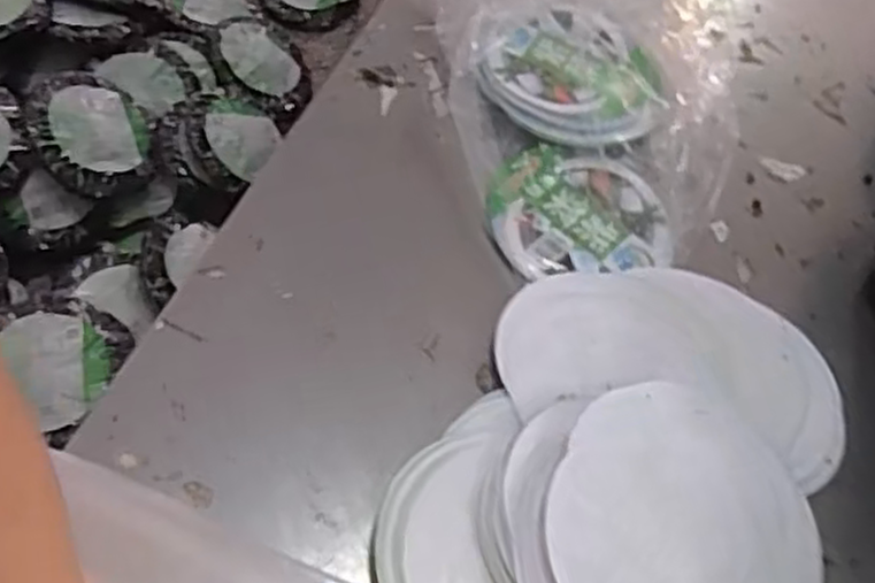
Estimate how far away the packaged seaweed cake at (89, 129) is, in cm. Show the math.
Edges: (27, 135), (153, 135)
True size ≈ 18.7 cm
Apparent size = 153 - 27 = 126 px
Focal length ≈ 890 px
Distance from the camera = focal length * true size / apparent size = 890 * 18.7 / 126 = 132.1 cm
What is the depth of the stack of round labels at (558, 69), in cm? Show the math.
Edges: (476, 78), (659, 78)
True size ≈ 13.4 cm
Apparent size = 659 - 476 = 183 px
Distance from the camera = focal length * true size / apparent size = 890 * 13.4 / 183 = 65.2 cm
